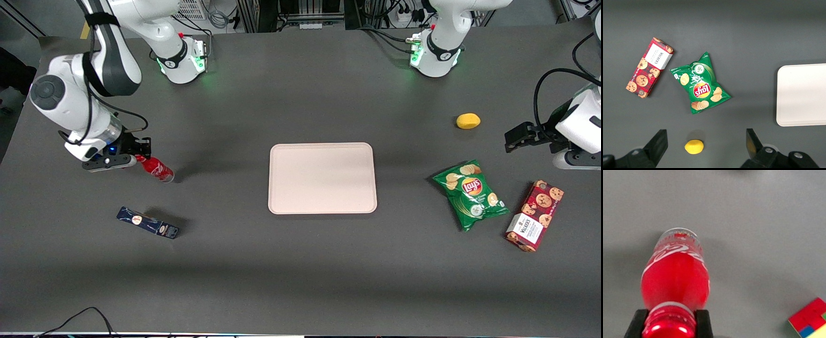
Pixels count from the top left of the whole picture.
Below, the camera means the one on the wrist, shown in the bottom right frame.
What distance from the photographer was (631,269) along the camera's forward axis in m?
0.36

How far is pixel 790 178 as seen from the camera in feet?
1.18

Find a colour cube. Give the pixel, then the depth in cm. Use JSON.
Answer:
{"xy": [825, 333], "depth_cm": 35.4}

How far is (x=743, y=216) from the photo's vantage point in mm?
362

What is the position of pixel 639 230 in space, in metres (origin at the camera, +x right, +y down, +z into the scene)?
(-0.101, -0.031, 0.349)

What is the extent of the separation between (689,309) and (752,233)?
0.24 m

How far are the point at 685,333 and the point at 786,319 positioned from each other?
12.08 inches

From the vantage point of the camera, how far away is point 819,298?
15.84 inches

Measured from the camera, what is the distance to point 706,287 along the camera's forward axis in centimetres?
19.9

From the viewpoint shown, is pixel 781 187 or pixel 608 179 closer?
pixel 608 179

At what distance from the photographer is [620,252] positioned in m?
0.35

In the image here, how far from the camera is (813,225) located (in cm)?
37.8

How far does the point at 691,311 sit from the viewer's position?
15.0 centimetres

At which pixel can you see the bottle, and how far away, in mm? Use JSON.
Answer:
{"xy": [675, 274], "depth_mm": 183}

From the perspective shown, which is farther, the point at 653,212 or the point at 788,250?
the point at 788,250

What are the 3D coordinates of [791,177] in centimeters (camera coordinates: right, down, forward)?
(10.1, -10.1, 35.8)

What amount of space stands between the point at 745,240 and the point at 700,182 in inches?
3.90

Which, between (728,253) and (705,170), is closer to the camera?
(705,170)

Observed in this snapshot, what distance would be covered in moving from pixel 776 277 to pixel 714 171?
0.17 m
